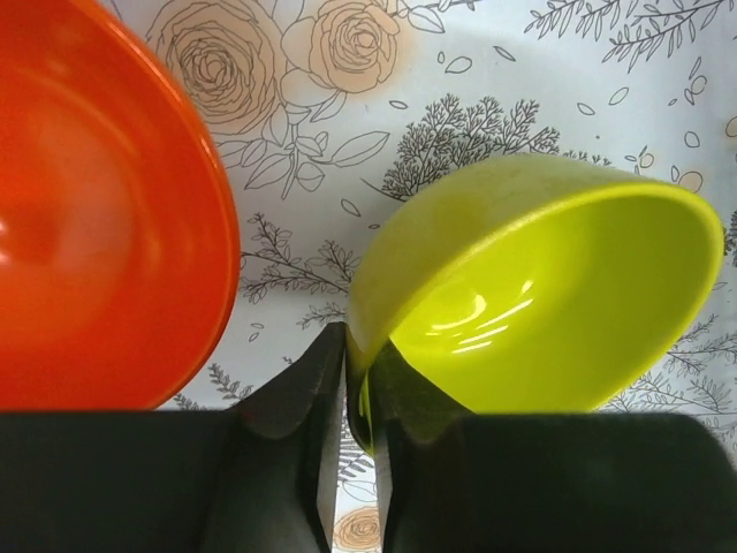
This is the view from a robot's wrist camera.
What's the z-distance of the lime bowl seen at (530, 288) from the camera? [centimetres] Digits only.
17.3
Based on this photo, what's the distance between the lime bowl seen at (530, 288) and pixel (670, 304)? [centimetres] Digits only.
4.6
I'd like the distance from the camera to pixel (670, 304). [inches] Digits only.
5.6
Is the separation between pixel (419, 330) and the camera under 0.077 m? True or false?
false
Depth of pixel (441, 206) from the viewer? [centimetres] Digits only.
11.4
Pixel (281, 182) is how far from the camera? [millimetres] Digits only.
150
